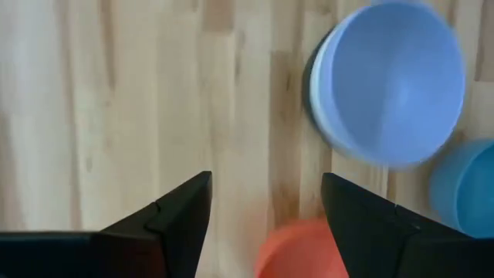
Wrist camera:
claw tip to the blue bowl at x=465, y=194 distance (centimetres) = 41
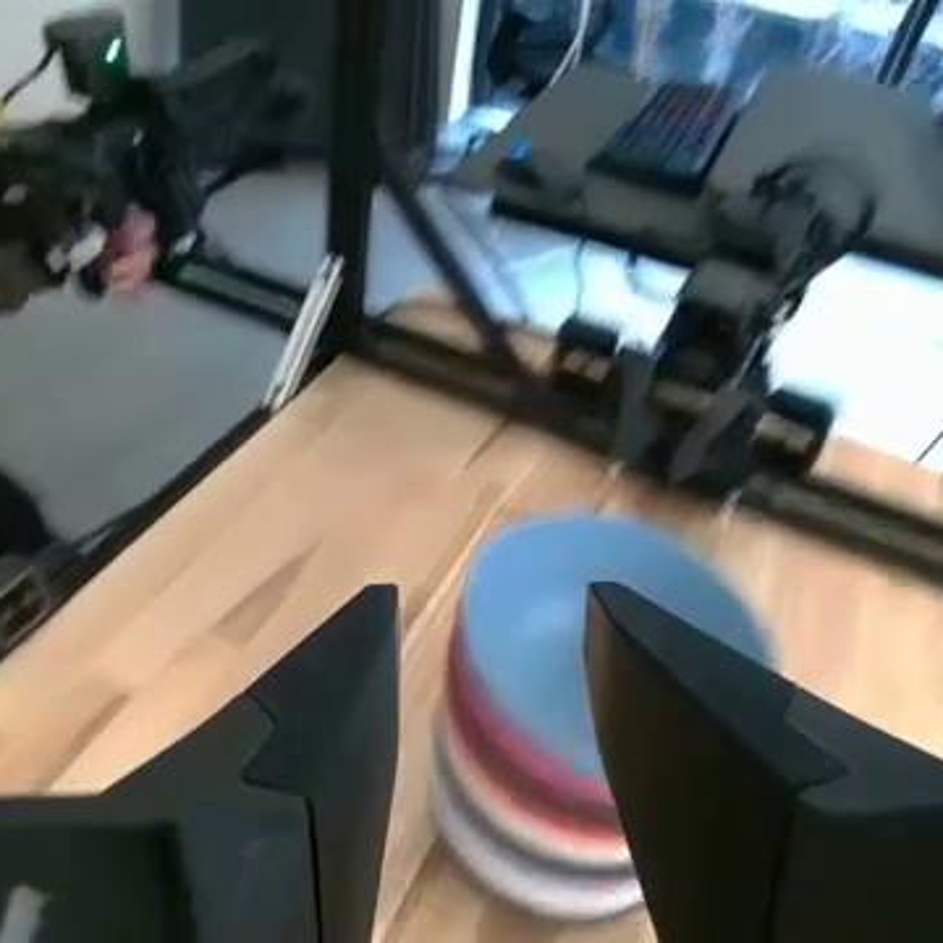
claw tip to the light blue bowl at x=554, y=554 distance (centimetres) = 33
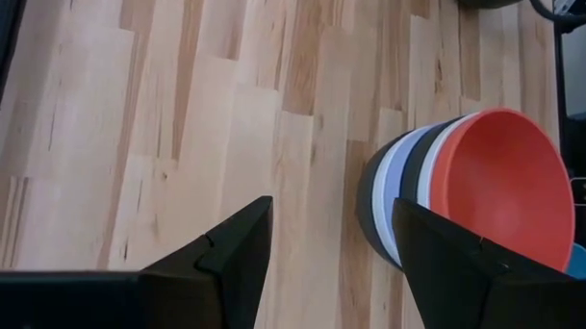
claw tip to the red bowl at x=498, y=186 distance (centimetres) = 26
